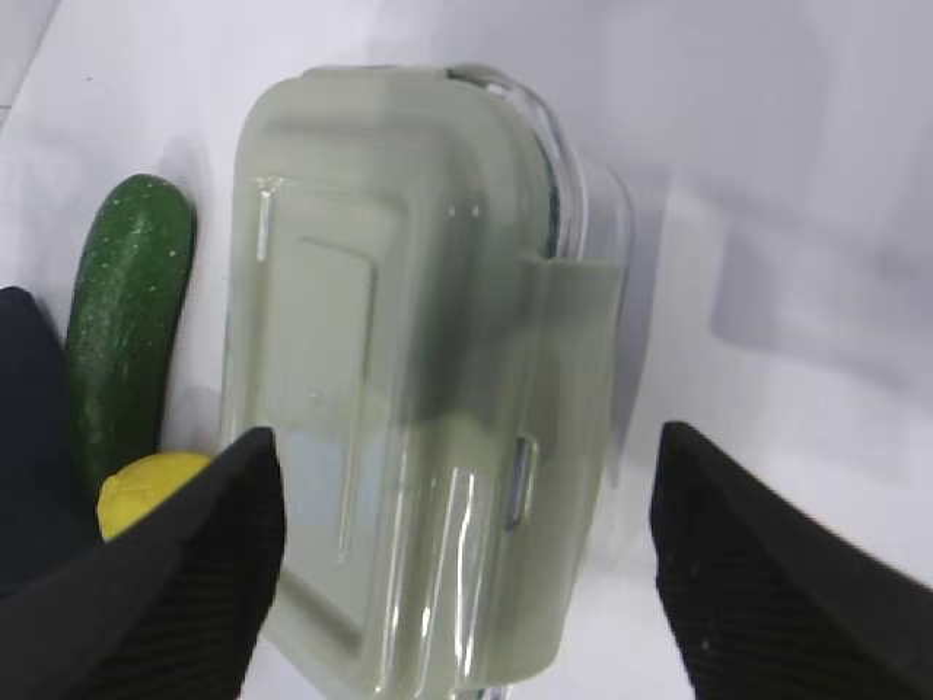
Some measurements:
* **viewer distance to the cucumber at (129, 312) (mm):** 306
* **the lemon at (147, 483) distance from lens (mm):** 278
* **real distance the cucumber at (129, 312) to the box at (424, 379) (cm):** 22.4
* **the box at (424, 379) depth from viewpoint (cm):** 13.0
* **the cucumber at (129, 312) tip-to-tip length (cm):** 14.9
